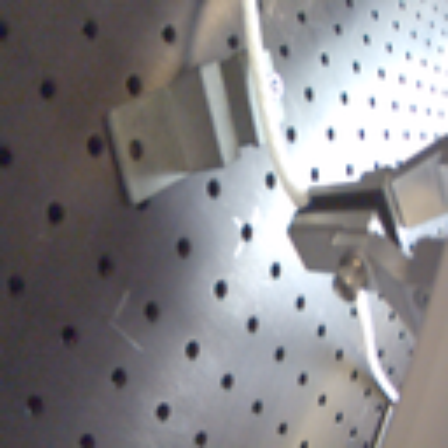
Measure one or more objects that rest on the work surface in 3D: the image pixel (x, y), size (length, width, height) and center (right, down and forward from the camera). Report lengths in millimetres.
gray metal bracket: [204, 120]; [50, 29, 29]; [-15, -27, 140] mm

